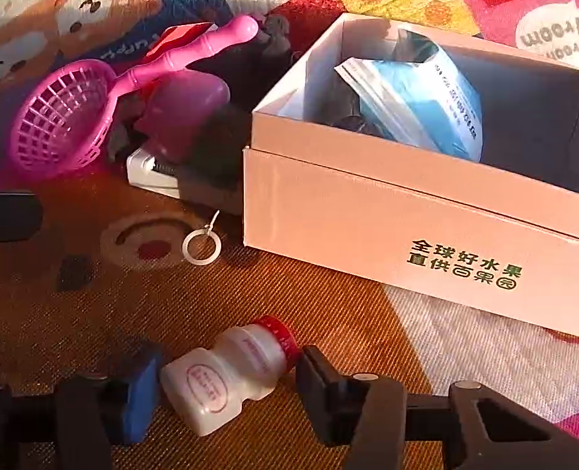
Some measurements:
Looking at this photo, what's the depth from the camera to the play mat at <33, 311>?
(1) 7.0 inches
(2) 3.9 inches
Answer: (1)
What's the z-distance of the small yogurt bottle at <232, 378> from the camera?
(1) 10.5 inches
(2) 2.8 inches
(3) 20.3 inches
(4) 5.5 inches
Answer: (4)
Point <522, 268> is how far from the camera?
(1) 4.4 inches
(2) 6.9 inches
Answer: (2)
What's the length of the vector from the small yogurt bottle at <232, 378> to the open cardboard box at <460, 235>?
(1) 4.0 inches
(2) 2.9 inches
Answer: (1)
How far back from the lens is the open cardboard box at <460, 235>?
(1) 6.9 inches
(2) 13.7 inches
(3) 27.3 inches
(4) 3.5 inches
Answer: (1)
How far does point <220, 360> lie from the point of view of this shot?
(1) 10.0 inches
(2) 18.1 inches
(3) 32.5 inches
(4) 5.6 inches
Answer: (4)
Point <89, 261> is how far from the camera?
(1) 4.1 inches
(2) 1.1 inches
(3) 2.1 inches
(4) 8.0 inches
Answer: (4)
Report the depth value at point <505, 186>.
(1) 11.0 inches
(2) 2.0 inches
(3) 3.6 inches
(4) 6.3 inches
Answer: (4)
